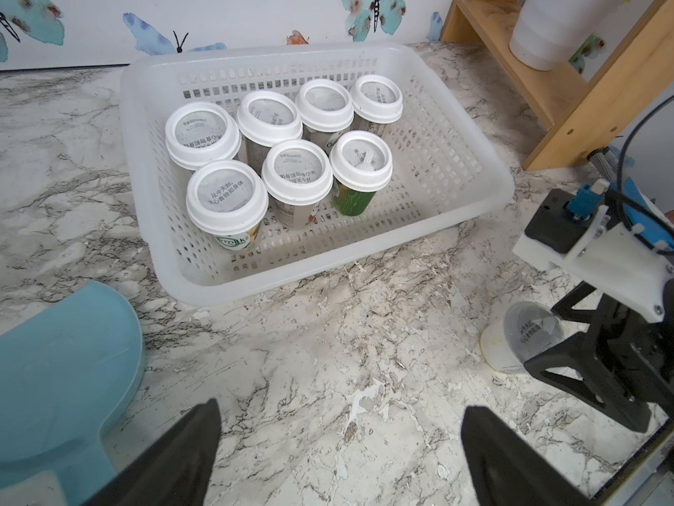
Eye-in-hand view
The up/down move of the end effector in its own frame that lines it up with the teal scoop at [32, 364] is 3.9 inches down.
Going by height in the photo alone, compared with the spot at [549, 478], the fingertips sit higher.
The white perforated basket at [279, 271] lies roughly 5.1 inches from the fingertips.
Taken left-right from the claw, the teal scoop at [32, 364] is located 10.5 inches to the left.
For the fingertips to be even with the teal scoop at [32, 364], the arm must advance 4.6 inches.
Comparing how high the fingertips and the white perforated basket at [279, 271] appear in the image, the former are lower.
